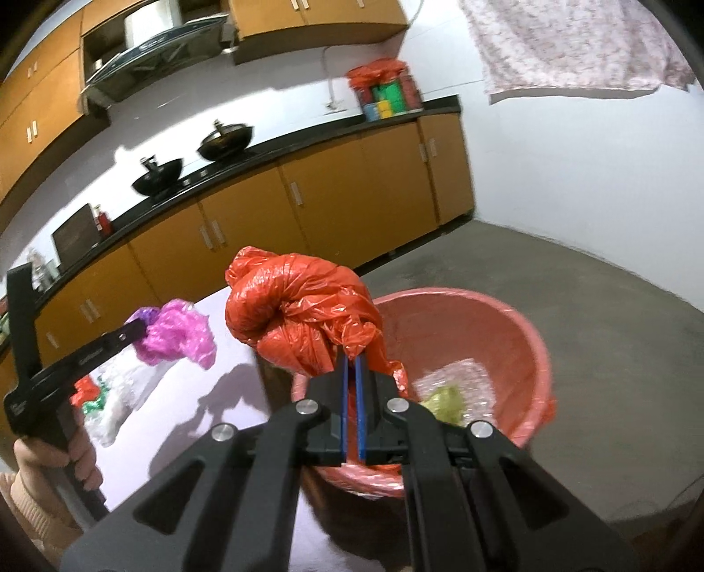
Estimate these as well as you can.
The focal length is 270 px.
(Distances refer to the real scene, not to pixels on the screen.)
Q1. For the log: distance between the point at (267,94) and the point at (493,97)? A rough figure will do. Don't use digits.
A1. one hundred thirty centimetres

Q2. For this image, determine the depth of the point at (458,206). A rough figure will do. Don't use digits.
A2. one hundred fifty centimetres

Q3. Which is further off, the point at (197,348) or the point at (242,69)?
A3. the point at (242,69)

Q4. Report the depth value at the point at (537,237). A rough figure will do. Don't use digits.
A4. one hundred twenty-three centimetres

